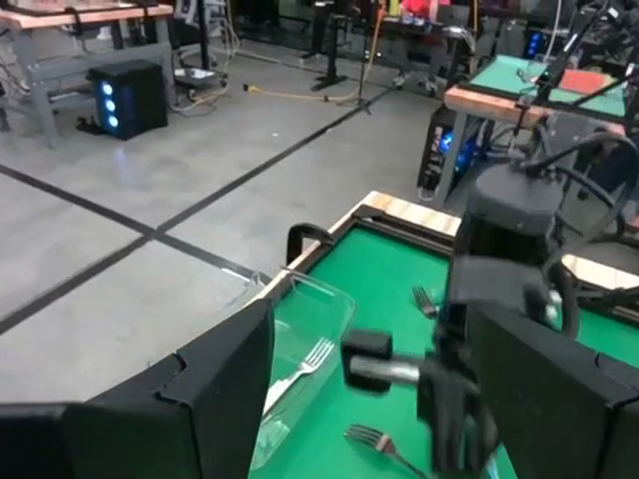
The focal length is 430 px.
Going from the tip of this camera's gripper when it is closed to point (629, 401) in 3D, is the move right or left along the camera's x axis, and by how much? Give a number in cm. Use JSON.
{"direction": "right", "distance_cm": 2.9}

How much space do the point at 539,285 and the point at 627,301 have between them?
66.4 cm

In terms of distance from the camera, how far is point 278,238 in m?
2.36

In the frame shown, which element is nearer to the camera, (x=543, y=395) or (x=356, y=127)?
(x=543, y=395)

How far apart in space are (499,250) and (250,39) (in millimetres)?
6280

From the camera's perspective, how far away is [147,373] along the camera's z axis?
2.69 inches

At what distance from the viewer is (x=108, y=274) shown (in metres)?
2.01

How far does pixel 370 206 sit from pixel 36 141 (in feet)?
9.96

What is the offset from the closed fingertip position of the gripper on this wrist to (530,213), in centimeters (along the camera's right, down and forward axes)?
(12.3, -3.7, 16.4)

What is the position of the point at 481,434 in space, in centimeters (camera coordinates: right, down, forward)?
(9.4, 11.3, 24.5)

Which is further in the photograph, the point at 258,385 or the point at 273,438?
the point at 273,438

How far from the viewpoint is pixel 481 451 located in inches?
9.51

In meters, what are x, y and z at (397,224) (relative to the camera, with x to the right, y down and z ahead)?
(0.177, -0.035, 0.973)

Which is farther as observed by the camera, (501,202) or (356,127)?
(356,127)

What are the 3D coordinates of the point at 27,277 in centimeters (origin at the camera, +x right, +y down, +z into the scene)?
(-130.5, 17.0, 194.9)

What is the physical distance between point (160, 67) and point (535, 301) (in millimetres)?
3558

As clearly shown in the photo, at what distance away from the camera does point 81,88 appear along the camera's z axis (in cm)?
325.2

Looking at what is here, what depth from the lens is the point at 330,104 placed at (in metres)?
4.26

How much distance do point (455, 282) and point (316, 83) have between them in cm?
480.3

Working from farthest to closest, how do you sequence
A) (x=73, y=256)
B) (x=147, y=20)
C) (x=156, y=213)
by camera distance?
1. (x=147, y=20)
2. (x=156, y=213)
3. (x=73, y=256)

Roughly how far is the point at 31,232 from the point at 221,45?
3879 mm

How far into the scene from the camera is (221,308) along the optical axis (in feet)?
6.20

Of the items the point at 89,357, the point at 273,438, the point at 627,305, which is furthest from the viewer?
the point at 89,357

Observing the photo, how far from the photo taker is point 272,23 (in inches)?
221.69

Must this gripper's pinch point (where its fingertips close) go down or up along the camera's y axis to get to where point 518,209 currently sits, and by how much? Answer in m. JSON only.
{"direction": "up", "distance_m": 0.040}

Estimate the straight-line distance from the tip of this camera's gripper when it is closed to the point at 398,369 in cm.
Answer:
19.3

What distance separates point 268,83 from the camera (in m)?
4.68
